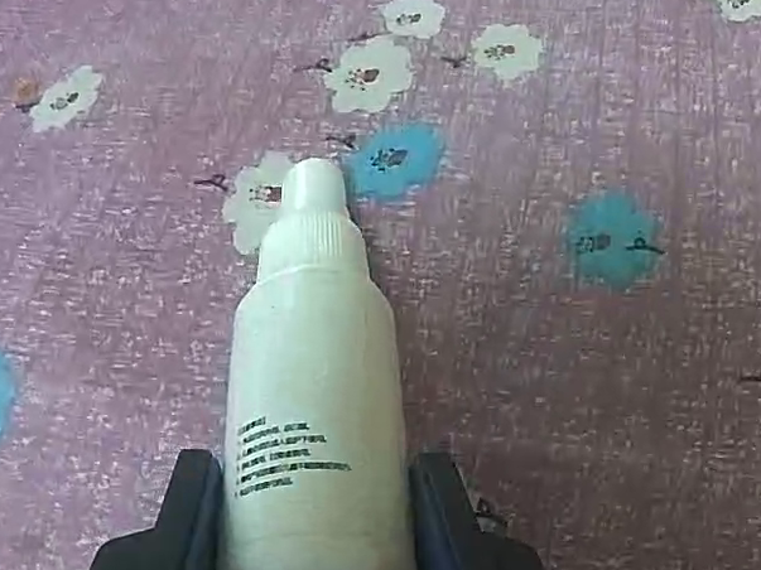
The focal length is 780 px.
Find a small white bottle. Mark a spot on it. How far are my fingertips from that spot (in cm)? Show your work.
Where the fingertips would meet: pixel (315, 486), depth ≈ 12.9 cm
Small white bottle: pixel (318, 525), depth ≈ 9.8 cm
Ahead = object depth − fingertip depth = 9.8 − 12.9 = -3.1 cm
Right of the fingertips ≈ 0.0 cm
Down from the fingertips ≈ -0.3 cm
Straight-line distance = √(ahead² + right² + down²) = √((-3.1)² + 0.0² + (-0.3)²) = 3.1 cm
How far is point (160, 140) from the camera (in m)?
0.203
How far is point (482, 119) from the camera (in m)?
0.179
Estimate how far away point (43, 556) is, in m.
0.150
